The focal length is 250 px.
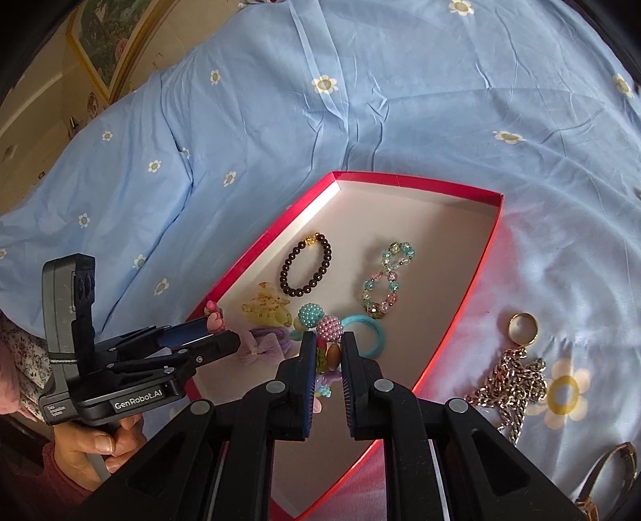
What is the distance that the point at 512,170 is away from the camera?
0.19 metres

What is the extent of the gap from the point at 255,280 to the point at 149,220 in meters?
0.57

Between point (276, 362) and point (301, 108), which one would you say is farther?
point (301, 108)

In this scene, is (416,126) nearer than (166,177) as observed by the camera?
Yes

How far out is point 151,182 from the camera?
607 millimetres

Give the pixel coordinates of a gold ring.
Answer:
(522, 328)

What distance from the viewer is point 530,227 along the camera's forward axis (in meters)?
0.15

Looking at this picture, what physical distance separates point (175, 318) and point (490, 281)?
1.171 feet

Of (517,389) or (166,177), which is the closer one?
(517,389)

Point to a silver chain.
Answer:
(513, 385)

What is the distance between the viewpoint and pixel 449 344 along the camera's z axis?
0.465ft

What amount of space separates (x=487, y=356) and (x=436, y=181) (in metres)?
0.16

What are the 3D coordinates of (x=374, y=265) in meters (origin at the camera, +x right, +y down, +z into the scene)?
(0.042, -0.008, 0.210)

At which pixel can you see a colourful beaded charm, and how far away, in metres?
(328, 327), 0.123 metres

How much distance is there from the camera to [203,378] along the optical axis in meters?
0.21

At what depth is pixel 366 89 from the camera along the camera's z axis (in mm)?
341

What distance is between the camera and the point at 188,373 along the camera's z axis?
0.440ft

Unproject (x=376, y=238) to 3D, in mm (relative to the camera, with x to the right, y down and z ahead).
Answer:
(48, -35, 229)

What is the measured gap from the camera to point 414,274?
18.5 cm

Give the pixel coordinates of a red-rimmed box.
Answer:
(480, 257)

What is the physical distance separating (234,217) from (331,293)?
287 millimetres

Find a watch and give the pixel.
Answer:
[608, 472]
